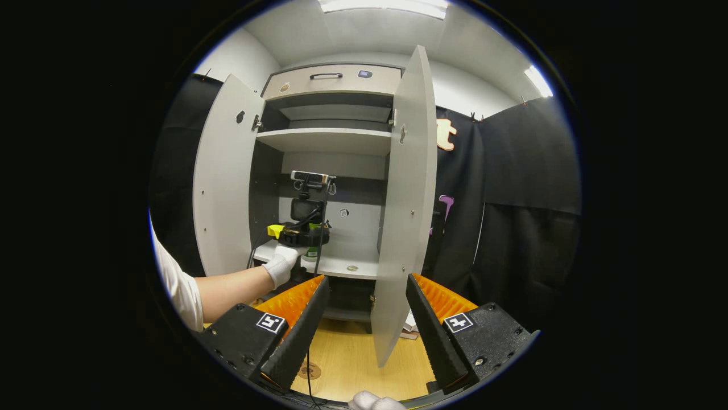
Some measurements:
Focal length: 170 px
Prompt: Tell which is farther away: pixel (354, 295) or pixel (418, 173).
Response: Pixel (354, 295).

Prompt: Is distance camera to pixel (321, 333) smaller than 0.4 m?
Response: No.

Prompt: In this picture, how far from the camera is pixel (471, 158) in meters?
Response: About 0.934 m.

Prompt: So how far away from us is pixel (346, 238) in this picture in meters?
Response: About 0.782 m.

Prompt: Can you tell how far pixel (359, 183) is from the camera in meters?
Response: About 0.745 m.

